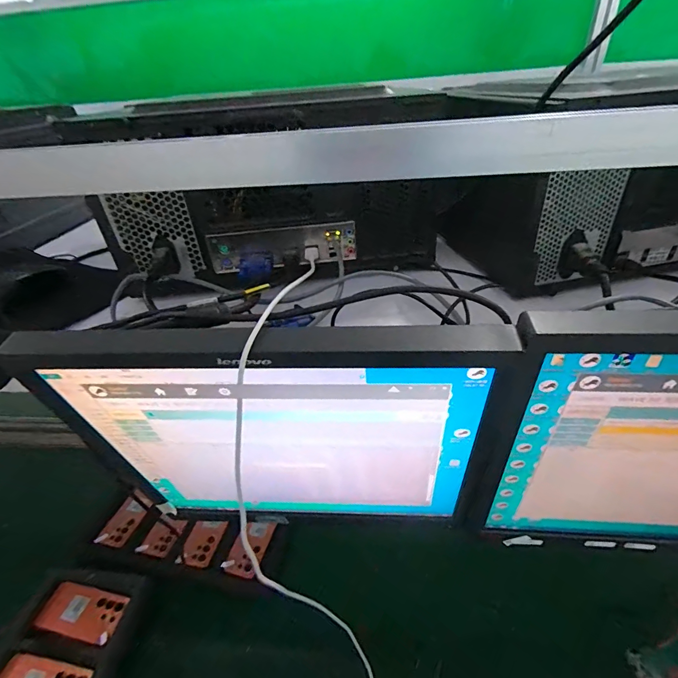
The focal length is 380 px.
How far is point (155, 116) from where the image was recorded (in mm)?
352

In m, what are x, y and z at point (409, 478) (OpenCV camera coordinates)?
(0.072, 0.142, 0.384)

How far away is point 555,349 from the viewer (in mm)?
243

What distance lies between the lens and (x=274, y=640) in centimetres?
69.4

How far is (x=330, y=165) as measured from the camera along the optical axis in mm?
205

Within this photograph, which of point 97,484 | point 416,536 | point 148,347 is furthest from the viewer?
point 97,484

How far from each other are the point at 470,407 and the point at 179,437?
0.856 ft

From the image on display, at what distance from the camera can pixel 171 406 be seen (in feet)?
1.056

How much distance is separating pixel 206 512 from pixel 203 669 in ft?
1.308

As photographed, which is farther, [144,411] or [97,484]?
[97,484]

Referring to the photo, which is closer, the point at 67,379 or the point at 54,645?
the point at 67,379

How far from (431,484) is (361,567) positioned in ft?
1.722

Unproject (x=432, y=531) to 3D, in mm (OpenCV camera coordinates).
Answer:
(196, 401, 778)

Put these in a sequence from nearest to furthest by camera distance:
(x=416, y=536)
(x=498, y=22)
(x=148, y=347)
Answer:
(x=148, y=347) → (x=416, y=536) → (x=498, y=22)

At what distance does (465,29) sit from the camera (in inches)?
64.29

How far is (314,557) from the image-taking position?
33.13 inches

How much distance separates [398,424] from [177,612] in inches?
28.39

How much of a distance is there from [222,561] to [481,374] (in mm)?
833

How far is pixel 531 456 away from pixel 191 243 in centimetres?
39.6

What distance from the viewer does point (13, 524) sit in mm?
1156

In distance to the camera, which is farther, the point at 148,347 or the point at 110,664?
the point at 110,664

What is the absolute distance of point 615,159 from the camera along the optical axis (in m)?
0.181

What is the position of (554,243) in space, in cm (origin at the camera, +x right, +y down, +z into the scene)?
(20.2, -8.9, 34.6)
